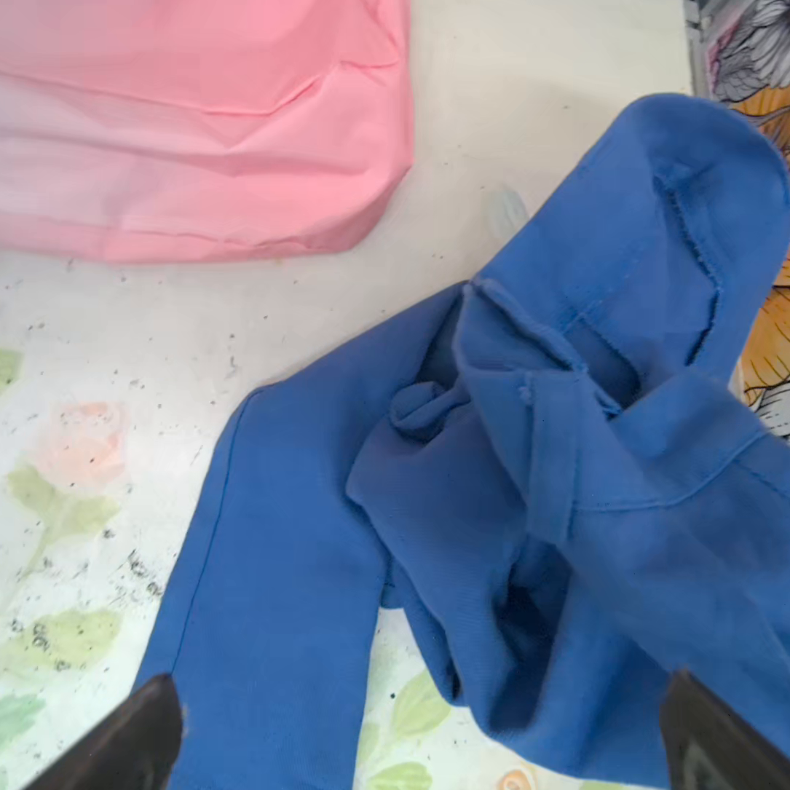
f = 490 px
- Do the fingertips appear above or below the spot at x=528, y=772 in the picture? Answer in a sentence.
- In the picture, the fingertips are above the spot at x=528, y=772.
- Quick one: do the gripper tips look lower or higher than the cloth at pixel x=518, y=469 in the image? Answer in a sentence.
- In the image, the gripper tips appear lower than the cloth at pixel x=518, y=469.
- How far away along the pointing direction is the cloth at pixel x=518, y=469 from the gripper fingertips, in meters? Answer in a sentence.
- Measured along the approach axis, the fingertips are short of the cloth at pixel x=518, y=469 by 0.072 m.
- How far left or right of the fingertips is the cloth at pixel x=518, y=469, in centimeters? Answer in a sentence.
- To line the gripper up with the cloth at pixel x=518, y=469, it needs to move 3.3 cm to the right.
